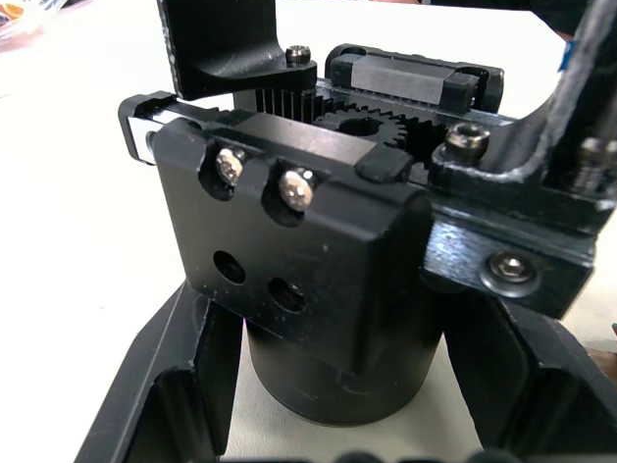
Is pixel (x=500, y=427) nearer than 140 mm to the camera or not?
Yes.
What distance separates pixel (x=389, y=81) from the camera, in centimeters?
7.0 cm.
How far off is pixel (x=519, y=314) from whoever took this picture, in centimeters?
6.3 cm.
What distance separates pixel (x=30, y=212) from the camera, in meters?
0.145 m.
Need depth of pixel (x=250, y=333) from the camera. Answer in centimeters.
7.8 cm.
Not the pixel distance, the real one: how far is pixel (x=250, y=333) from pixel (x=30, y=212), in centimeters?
11.8 cm.
